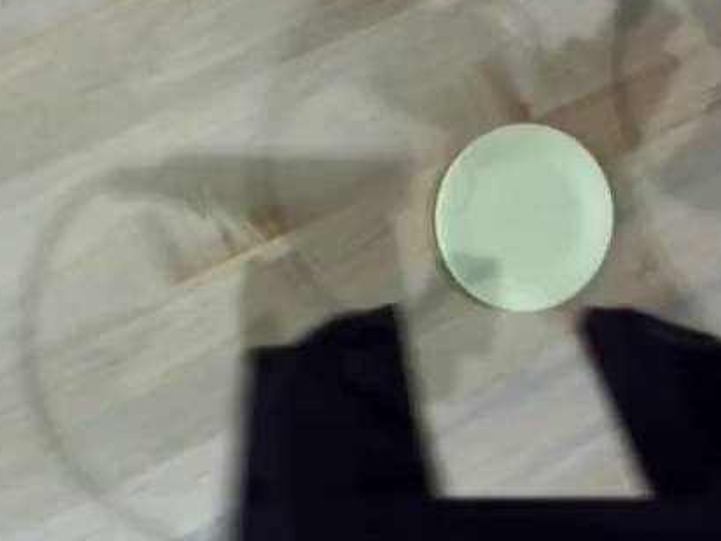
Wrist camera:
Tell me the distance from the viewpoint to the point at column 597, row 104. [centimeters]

40.6 cm.

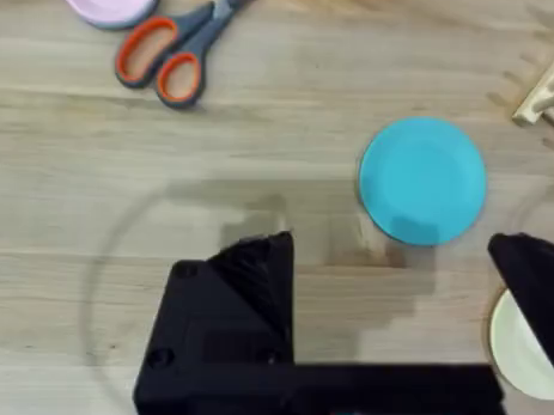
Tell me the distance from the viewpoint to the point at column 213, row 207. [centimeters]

38.1 cm.

